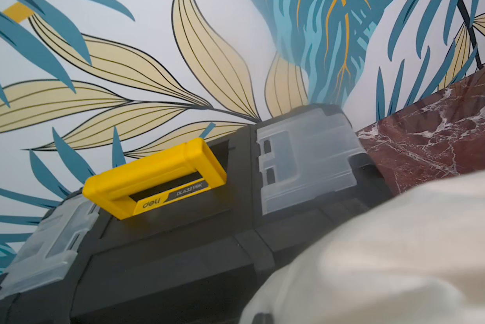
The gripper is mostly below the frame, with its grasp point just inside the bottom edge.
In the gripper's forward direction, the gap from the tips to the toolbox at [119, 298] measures 9.2 centimetres.
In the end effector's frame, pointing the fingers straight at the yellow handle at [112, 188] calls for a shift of 15.2 centimetres to the left and 3.4 centimetres down.
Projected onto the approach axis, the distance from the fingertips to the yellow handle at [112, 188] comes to 15.1 centimetres.
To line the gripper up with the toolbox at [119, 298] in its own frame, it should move 13.1 centimetres to the left and 10.0 centimetres down.
